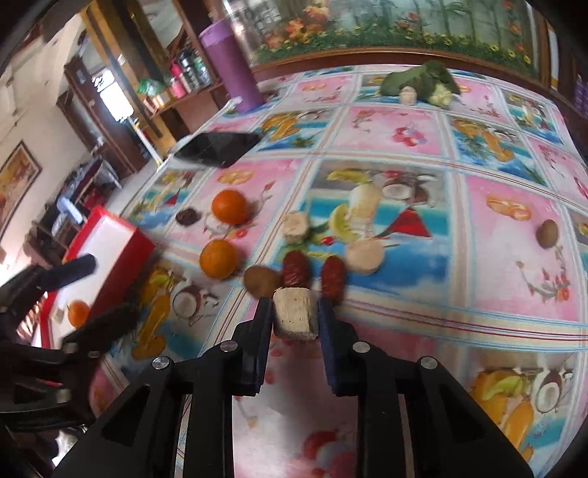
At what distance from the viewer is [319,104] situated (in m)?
0.324

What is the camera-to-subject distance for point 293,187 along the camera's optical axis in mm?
212

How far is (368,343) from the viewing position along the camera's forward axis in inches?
2.92

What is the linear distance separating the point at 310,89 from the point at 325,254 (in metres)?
0.403

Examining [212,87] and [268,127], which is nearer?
[268,127]

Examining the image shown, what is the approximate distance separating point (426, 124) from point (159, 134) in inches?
92.47

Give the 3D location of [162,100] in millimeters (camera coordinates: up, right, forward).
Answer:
(1205, -1078, 1368)

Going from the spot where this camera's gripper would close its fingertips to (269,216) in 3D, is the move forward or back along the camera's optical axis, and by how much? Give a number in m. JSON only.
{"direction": "forward", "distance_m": 0.070}

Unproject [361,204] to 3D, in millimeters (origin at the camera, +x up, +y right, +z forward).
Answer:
(33, 56, 175)

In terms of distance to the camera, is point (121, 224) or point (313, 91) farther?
point (313, 91)

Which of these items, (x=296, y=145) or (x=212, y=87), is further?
(x=212, y=87)

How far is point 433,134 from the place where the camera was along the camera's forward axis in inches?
8.00

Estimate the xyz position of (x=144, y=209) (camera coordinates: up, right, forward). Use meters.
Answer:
(0.057, -0.234, 0.299)

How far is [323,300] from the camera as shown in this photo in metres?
0.109

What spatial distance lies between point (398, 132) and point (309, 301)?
8.94 inches

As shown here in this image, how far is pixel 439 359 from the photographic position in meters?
0.095

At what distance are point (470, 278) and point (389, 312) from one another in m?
0.062

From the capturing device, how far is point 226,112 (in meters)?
0.432

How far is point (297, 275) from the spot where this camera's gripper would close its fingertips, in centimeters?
2.1

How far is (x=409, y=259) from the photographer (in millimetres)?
136

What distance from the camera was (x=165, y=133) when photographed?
172.5 centimetres

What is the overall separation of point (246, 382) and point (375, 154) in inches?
8.70

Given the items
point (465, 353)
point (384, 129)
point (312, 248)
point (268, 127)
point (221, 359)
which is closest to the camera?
point (221, 359)

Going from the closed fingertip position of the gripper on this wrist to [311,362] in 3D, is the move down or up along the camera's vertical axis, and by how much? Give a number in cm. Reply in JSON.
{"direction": "down", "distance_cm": 3.1}

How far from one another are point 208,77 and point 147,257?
5.326 ft

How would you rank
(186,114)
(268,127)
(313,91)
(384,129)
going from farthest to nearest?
(186,114)
(313,91)
(268,127)
(384,129)

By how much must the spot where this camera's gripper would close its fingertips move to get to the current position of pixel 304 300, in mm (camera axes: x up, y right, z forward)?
(10, 5, -20)
